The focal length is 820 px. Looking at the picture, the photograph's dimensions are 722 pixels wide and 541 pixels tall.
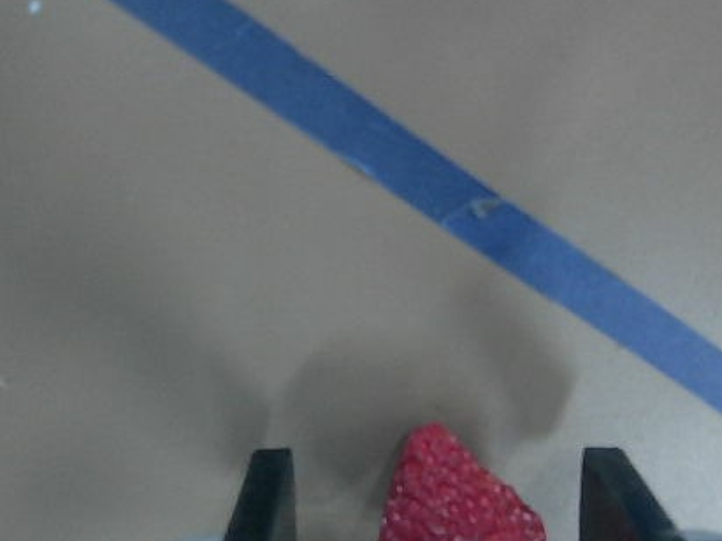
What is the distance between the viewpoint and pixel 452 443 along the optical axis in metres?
0.149

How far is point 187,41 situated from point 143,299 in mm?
44

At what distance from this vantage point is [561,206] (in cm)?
13.6

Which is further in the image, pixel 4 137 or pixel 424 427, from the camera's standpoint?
pixel 424 427

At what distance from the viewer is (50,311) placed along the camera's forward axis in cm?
14.0

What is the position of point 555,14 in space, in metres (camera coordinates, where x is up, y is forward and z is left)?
(0.038, 0.122, -0.029)

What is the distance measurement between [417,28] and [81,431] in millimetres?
93

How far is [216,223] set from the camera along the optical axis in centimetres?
13.4

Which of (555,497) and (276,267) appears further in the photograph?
(555,497)

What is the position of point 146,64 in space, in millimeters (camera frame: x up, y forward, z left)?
(30, 123, 32)

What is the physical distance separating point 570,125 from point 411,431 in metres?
0.063

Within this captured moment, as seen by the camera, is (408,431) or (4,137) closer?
(4,137)

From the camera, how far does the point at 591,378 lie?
0.151m

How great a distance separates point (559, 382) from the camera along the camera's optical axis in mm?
151

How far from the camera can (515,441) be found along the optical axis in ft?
0.513

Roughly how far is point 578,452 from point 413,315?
4.6cm

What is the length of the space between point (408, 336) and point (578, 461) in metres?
0.045

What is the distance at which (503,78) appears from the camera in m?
0.126

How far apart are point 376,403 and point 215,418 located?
0.098 ft

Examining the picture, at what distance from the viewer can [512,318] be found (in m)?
0.145

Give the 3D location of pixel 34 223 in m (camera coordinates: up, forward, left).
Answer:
(0.007, 0.133, 0.052)
